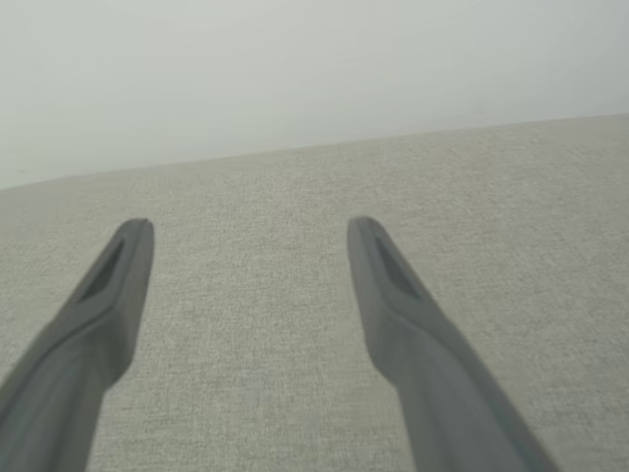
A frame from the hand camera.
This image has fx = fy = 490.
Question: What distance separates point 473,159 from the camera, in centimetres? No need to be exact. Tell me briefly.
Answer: The camera sees point 473,159 at a depth of 40 centimetres.

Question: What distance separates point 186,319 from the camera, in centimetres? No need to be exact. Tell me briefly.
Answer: The camera sees point 186,319 at a depth of 28 centimetres.

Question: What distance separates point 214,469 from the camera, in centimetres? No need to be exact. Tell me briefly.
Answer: The camera sees point 214,469 at a depth of 21 centimetres.

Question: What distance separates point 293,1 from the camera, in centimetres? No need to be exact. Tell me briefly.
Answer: The camera sees point 293,1 at a depth of 56 centimetres.

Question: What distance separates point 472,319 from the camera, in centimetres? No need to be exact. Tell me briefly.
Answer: The camera sees point 472,319 at a depth of 26 centimetres.

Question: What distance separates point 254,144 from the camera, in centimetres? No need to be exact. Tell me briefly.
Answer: The camera sees point 254,144 at a depth of 66 centimetres.

